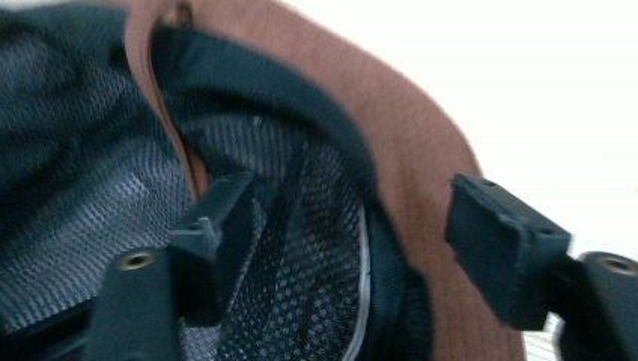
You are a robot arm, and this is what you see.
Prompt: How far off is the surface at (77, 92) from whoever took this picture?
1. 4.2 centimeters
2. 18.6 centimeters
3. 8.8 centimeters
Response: 2

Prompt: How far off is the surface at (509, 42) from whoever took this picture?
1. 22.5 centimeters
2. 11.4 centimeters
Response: 1

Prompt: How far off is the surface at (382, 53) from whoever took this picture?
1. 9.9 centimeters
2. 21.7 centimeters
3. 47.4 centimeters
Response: 2

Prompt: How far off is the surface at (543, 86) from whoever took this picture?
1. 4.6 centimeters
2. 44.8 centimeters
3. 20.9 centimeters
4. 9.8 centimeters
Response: 3

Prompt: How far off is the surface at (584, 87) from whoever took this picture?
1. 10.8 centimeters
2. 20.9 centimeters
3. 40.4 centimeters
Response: 2

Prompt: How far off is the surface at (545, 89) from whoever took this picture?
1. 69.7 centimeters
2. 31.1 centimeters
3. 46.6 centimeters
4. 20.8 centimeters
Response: 4

